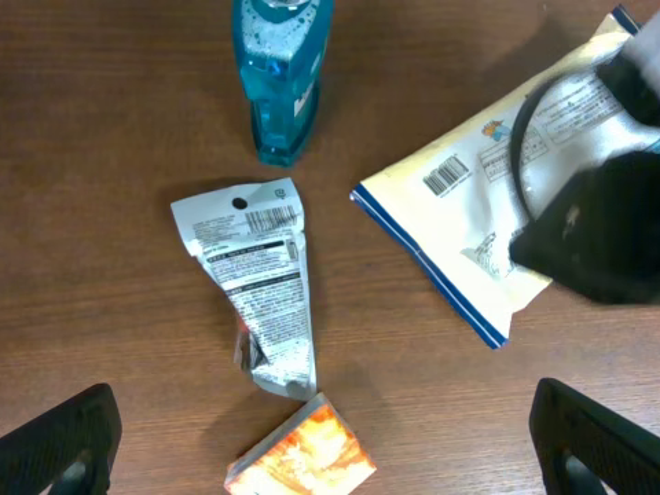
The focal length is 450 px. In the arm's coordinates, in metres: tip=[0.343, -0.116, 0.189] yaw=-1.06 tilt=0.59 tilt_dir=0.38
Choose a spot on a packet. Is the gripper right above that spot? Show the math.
Packet: at (239, 222)
Where the gripper would land: (300, 342)
Gap right in the picture ≈ -0.038 m
Gap up in the picture ≈ 0.072 m
Picture right, in the arm's axes = (cos(yaw), sin(yaw)) = (cos(-1.06), sin(-1.06)) = (0.489, -0.872)
Picture up, in the arm's axes = (-sin(yaw), cos(yaw)) = (0.872, 0.489)
Move = gap right × picture right + gap up × picture up = -0.038 × (0.489, -0.872) + 0.072 × (0.872, 0.489) = (0.044, 0.068) m
Target = tip + move = (0.343, -0.116) + (0.044, 0.068) = (0.387, -0.048) m
Length of the move = √(0.044² + 0.068²) = 0.081 m
Lined up (within 0.02 m)? 0.081 ≥ 0.02, so no
